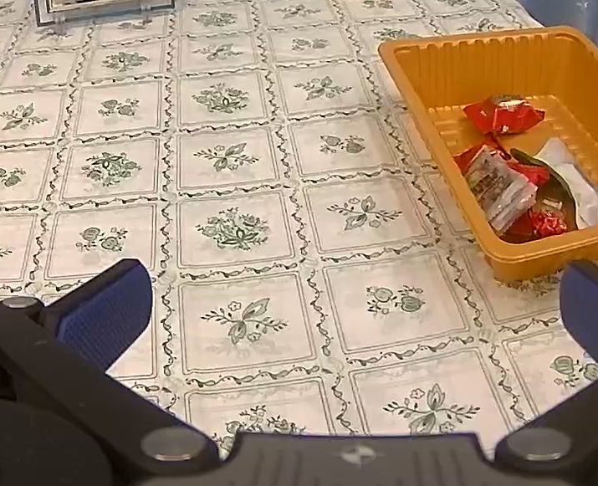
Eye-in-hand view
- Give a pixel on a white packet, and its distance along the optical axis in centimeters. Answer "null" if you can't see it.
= (583, 183), 45.2 centimeters
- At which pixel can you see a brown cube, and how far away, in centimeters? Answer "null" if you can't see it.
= null
